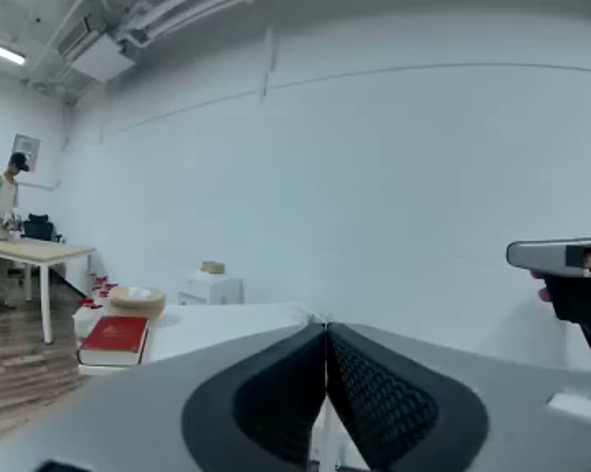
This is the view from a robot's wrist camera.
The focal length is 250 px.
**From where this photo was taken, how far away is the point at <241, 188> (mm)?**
1736 millimetres

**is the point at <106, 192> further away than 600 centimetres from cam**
no

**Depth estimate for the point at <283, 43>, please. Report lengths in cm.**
165.3 centimetres

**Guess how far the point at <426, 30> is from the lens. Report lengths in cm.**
114.6 centimetres

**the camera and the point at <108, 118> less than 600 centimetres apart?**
yes

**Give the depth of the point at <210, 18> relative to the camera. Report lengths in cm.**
207.7 centimetres

